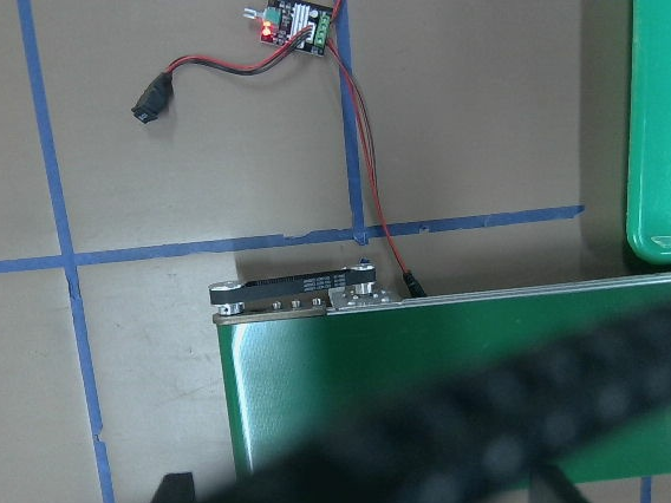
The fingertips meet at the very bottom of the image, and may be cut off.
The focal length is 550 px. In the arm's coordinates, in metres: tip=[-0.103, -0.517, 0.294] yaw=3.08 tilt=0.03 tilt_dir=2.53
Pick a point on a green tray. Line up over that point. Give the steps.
Green tray: at (658, 168)
Going straight down, the gripper lands at: (324, 324)
Offset right in the picture ≈ 0.273 m
Offset up in the picture ≈ 0.110 m
Picture right, in the arm's axes = (cos(yaw), sin(yaw)) = (cos(3.08), sin(3.08)) = (-0.998, 0.062)
Picture up, in the arm's axes = (-sin(yaw), cos(yaw)) = (-0.062, -0.998)
Move = offset right × picture right + offset up × picture up = 0.273 × (-0.998, 0.062) + 0.110 × (-0.062, -0.998) = (-0.279, -0.093) m
New position = tip + move = (-0.103, -0.517) + (-0.279, -0.093) = (-0.382, -0.610) m
Length of the move = √((-0.279)² + (-0.093)²) = 0.294 m
Lined up before the move (within 0.02 m)? 0.294 ≥ 0.02, so no
